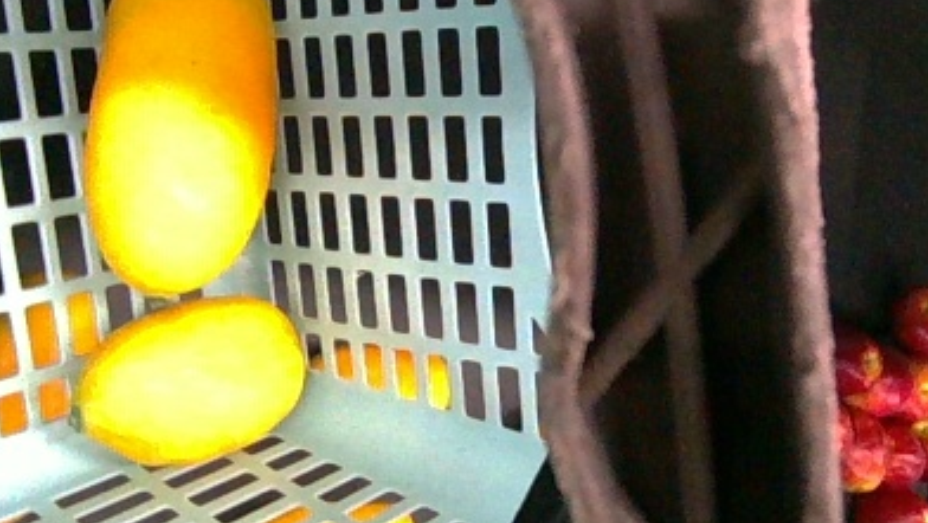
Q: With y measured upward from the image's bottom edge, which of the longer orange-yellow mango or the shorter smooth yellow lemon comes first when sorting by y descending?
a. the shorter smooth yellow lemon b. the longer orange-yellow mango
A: b. the longer orange-yellow mango
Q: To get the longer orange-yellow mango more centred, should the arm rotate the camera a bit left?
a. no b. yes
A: b. yes
